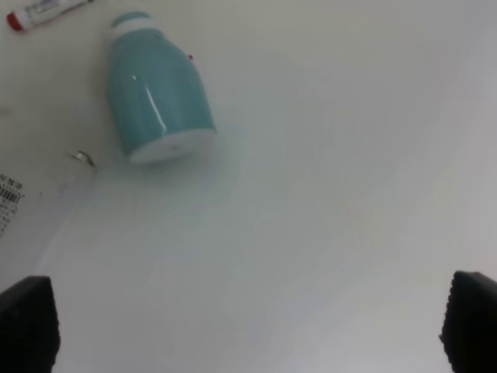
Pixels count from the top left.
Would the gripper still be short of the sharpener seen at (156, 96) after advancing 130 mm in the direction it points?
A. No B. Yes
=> B
